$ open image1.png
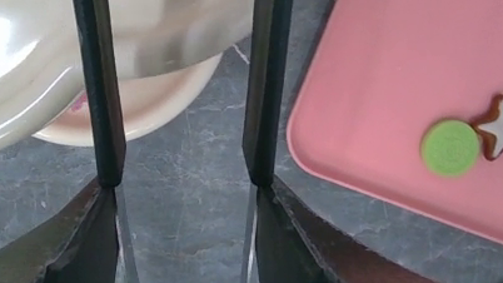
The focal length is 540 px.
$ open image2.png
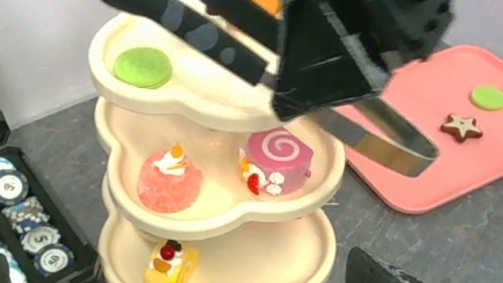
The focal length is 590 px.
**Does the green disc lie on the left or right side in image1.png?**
right

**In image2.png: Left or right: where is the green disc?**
left

